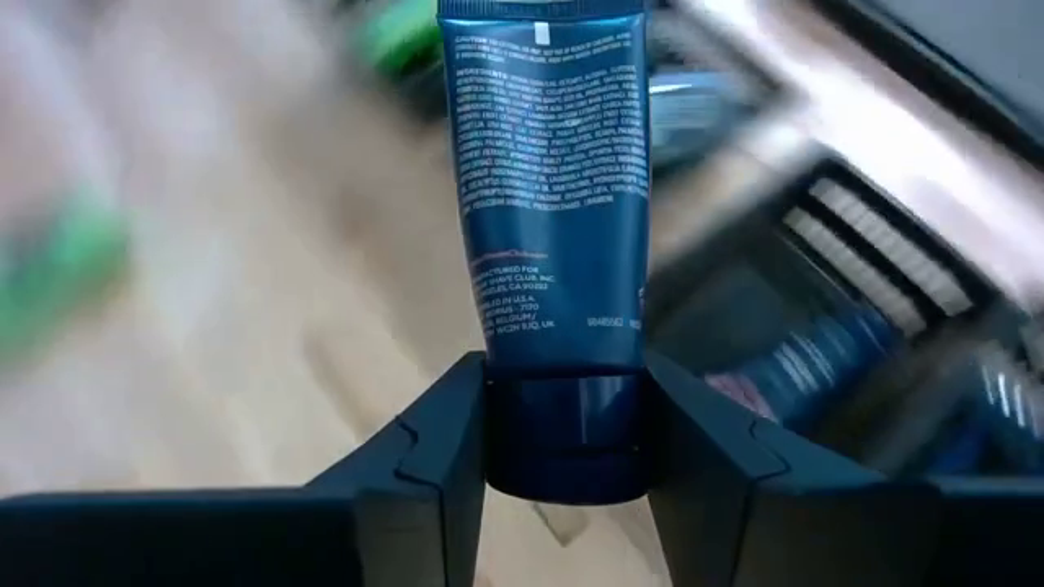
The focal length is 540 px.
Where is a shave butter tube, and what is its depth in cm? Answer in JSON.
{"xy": [545, 57], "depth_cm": 9.0}
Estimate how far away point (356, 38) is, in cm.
32.1
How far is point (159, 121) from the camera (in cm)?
28.7
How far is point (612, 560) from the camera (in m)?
0.229
